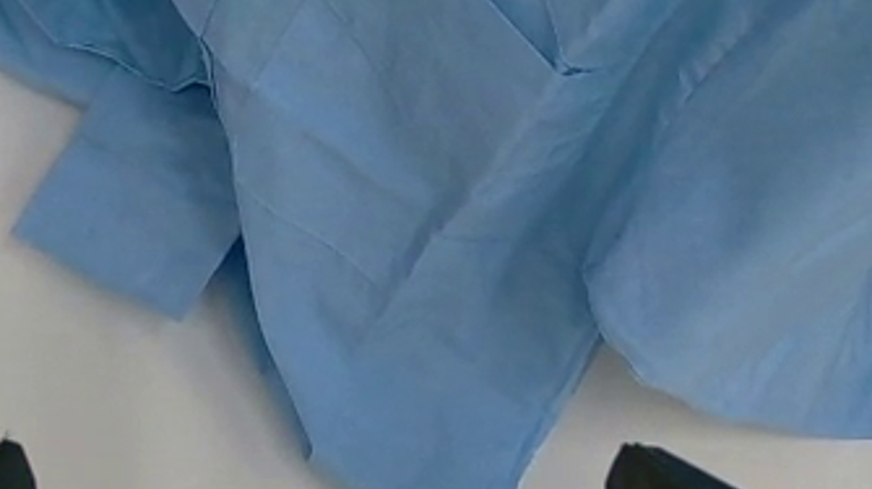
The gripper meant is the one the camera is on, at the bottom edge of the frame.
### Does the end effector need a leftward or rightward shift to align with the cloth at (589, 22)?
Right, I think.

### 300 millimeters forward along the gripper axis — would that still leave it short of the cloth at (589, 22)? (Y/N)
N

